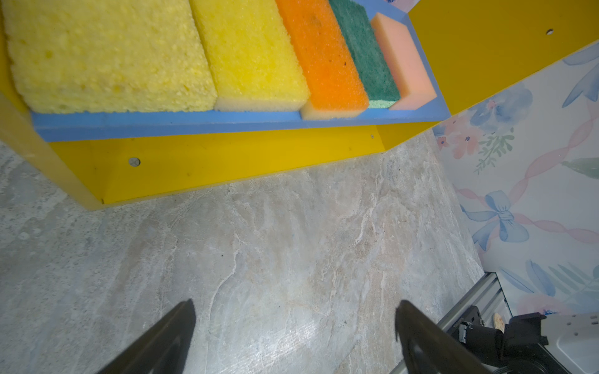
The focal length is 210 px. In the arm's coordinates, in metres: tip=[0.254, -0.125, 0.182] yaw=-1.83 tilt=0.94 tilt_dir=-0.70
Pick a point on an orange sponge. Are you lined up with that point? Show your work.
Orange sponge: pixel (338, 94)
Spot straight below the gripper: (214, 291)
Offset right in the picture ≈ 0.050 m
Offset up in the picture ≈ 0.148 m
Picture right, in the arm's axes = (cos(yaw), sin(yaw)) = (cos(-1.83), sin(-1.83)) = (-0.256, -0.967)
Picture up, in the arm's axes = (-sin(yaw), cos(yaw)) = (0.967, -0.256)
Move = offset right * picture right + offset up * picture up = 0.050 * (-0.256, -0.967) + 0.148 * (0.967, -0.256) = (0.130, -0.086) m
New position = tip + move = (0.254, -0.125) + (0.130, -0.086) = (0.384, -0.211) m
Distance to move = sqrt(0.130^2 + (-0.086)^2) = 0.156 m
Lined up (within 0.02 m)? 0.156 >= 0.02, so no
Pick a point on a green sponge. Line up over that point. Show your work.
Green sponge: pixel (352, 20)
Spot straight below the gripper: (214, 291)
Offset right in the picture ≈ 0.079 m
Offset up in the picture ≈ 0.255 m
Picture right, in the arm's axes = (cos(yaw), sin(yaw)) = (cos(-1.83), sin(-1.83)) = (-0.256, -0.967)
Picture up, in the arm's axes = (-sin(yaw), cos(yaw)) = (0.967, -0.256)
Move = offset right * picture right + offset up * picture up = 0.079 * (-0.256, -0.967) + 0.255 * (0.967, -0.256) = (0.226, -0.142) m
New position = tip + move = (0.254, -0.125) + (0.226, -0.142) = (0.480, -0.267) m
Distance to move = sqrt(0.226^2 + (-0.142)^2) = 0.267 m
Already lined up (within 0.02 m)? 0.267 >= 0.02, so no
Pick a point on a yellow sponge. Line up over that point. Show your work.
Yellow sponge: pixel (254, 65)
Spot straight below the gripper: (214, 291)
Offset right in the picture ≈ -0.023 m (measured parallel to the ground, though from here the point appears right of the landing spot)
Offset up in the picture ≈ 0.136 m
Picture right, in the arm's axes = (cos(yaw), sin(yaw)) = (cos(-1.83), sin(-1.83)) = (-0.256, -0.967)
Picture up, in the arm's axes = (-sin(yaw), cos(yaw)) = (0.967, -0.256)
Move = offset right * picture right + offset up * picture up = -0.023 * (-0.256, -0.967) + 0.136 * (0.967, -0.256) = (0.137, -0.013) m
New position = tip + move = (0.254, -0.125) + (0.137, -0.013) = (0.391, -0.138) m
Distance to move = sqrt(0.137^2 + (-0.013)^2) = 0.138 m
Already lined up (within 0.02 m)? 0.138 >= 0.02, so no
